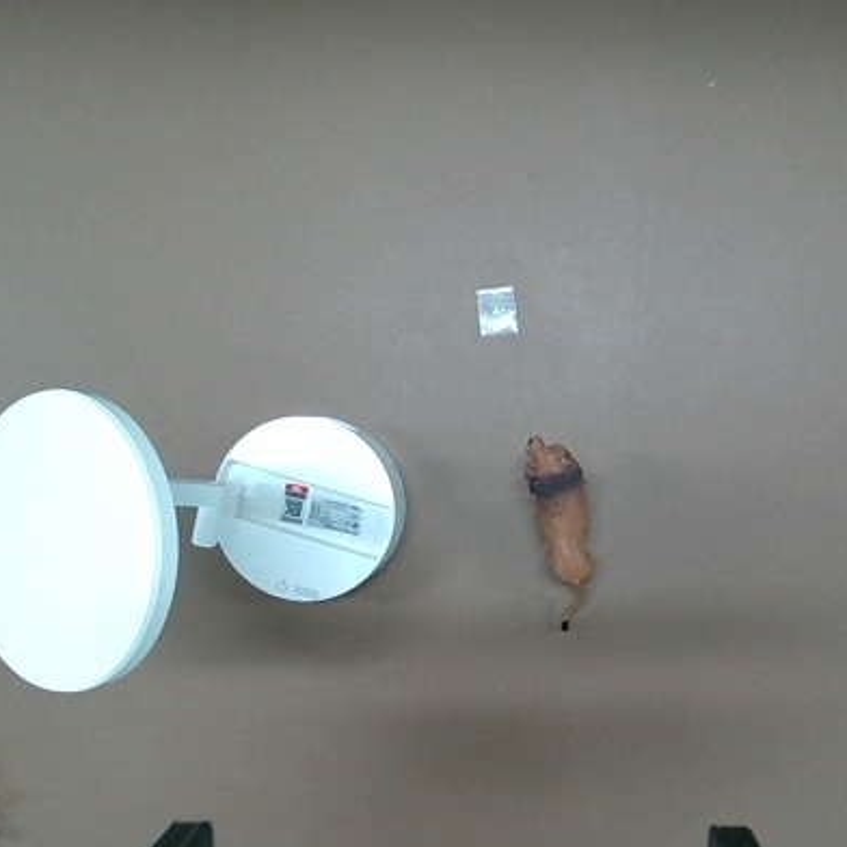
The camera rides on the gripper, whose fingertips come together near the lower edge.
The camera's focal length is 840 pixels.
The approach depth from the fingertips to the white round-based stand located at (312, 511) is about 37 cm.
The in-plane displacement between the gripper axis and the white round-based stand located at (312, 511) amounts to 12 cm left and 4 cm up.
